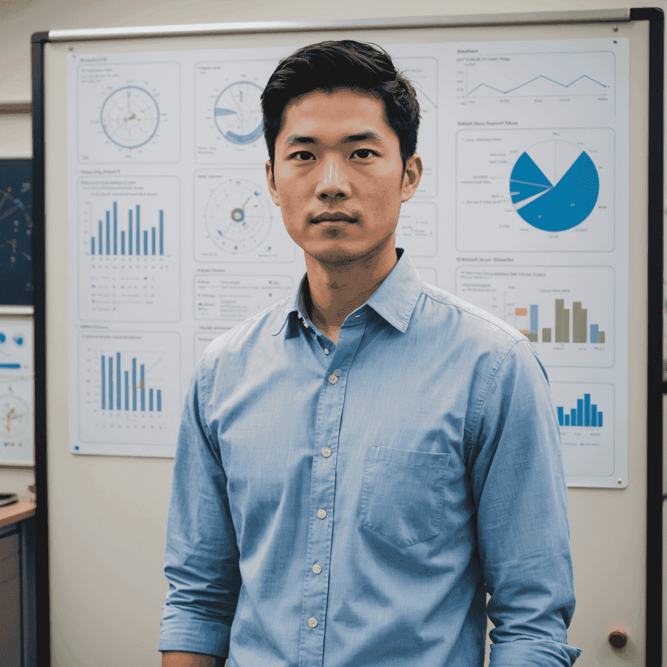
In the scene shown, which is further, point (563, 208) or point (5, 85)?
point (5, 85)

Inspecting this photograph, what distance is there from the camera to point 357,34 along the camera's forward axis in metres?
1.67

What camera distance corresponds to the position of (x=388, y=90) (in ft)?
2.78

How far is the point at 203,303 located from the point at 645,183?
4.75 ft

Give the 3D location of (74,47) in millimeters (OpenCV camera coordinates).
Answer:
(-886, -981, 1794)

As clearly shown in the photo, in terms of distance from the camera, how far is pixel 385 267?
0.90 m

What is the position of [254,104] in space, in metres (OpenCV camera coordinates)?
(-0.26, -0.76, 1.72)

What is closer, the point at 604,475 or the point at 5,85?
the point at 604,475

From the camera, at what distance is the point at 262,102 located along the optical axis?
92cm

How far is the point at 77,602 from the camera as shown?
1.82 metres

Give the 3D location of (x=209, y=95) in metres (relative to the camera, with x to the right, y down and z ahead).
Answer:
(-0.41, -0.79, 1.73)

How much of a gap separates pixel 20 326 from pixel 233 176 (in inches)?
40.2

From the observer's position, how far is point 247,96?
5.65 feet

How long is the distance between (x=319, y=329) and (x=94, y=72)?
1462 mm

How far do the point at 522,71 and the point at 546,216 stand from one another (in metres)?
0.45

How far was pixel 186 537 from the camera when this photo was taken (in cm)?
93

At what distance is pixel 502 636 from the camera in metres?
0.74

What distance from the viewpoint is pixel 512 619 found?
2.38ft

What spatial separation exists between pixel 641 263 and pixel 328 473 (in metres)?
1.33

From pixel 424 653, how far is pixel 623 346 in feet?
4.06

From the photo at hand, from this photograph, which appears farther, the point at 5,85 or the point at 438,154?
the point at 5,85
